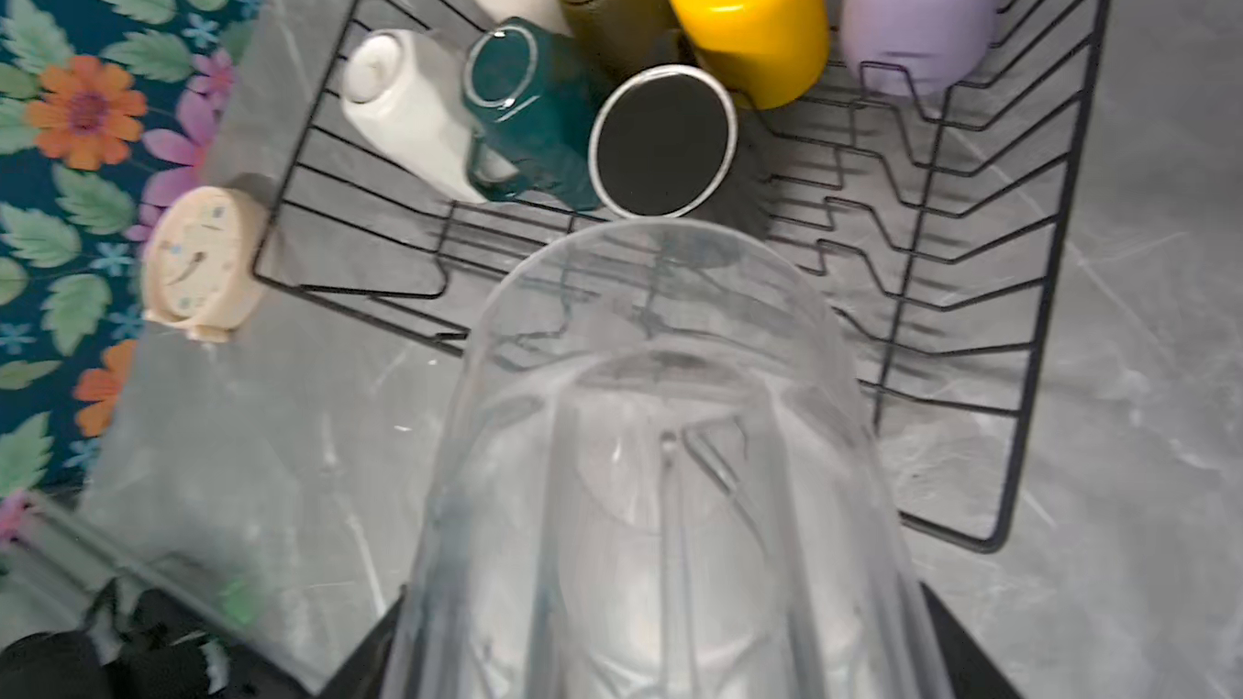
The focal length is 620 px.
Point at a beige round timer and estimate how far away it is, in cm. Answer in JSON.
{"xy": [199, 289], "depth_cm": 55.0}
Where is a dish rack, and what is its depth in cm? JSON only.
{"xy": [921, 212], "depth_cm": 37.2}
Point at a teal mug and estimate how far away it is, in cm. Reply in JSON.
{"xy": [529, 83], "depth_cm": 32.7}
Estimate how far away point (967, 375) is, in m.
0.35
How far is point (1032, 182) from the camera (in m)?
0.36
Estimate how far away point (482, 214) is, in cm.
49.6
